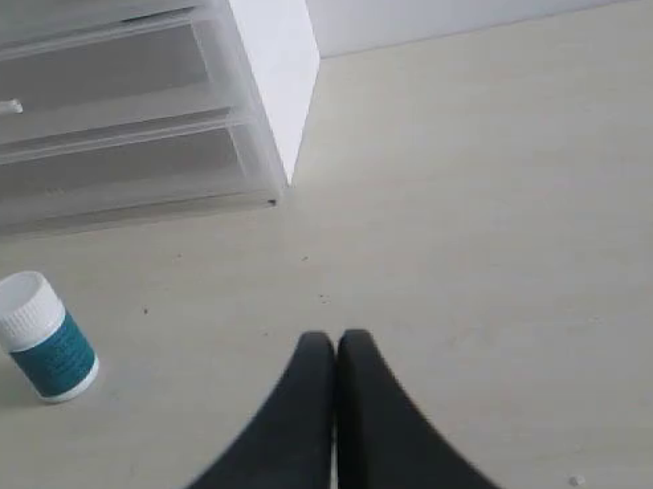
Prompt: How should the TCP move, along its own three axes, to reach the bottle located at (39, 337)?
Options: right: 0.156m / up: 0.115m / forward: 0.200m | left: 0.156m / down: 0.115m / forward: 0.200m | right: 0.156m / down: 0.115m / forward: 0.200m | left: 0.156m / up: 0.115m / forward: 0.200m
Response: left: 0.156m / down: 0.115m / forward: 0.200m

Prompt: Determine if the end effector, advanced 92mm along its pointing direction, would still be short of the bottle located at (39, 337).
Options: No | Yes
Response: Yes

